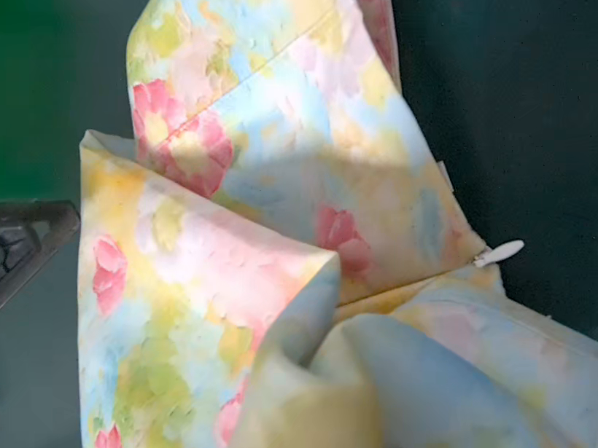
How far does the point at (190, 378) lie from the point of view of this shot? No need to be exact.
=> 20 centimeters, roughly.
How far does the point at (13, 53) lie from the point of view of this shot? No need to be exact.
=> 38 centimeters, roughly.
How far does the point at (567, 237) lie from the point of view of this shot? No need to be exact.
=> 15 centimeters, roughly.
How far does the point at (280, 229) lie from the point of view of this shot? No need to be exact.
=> 20 centimeters, roughly.
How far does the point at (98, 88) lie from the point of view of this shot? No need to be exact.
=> 32 centimeters, roughly.
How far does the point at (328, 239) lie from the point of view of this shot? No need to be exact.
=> 19 centimeters, roughly.
